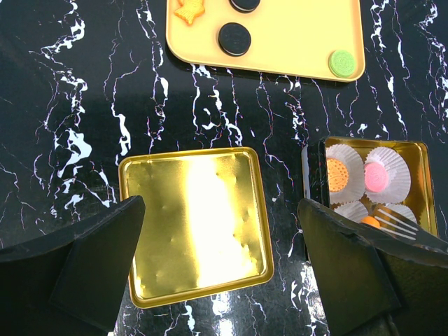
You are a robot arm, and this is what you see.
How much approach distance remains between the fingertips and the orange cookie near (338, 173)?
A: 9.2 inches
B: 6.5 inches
B
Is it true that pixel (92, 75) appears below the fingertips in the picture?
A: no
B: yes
A
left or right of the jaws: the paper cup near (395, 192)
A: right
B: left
A
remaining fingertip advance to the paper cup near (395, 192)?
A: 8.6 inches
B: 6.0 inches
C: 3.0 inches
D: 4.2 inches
B
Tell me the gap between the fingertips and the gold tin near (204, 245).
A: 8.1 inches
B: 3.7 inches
A
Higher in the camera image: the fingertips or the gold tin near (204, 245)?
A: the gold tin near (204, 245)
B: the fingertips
B
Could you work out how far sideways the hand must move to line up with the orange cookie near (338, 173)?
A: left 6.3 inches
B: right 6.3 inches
B
